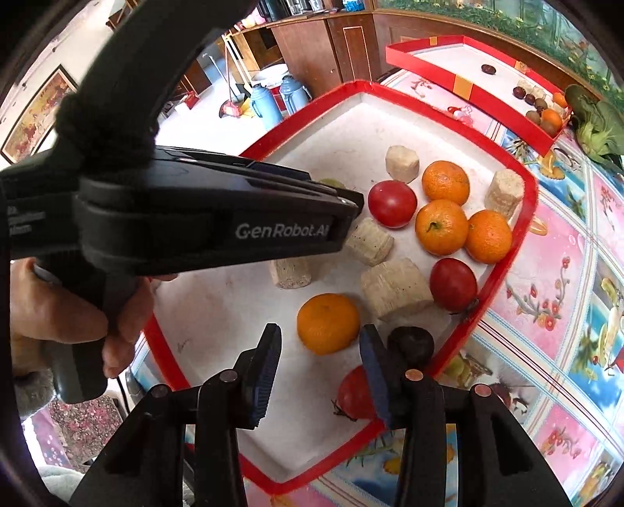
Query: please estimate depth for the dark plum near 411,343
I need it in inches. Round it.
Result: 5 inches.
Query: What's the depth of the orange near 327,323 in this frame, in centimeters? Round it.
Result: Its depth is about 13 centimeters.
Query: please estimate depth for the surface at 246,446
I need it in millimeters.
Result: The depth is 126 millimeters.
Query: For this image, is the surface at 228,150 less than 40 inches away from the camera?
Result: no
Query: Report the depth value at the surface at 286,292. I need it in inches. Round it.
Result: 6 inches, roughly.
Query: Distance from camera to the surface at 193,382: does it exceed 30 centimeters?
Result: no
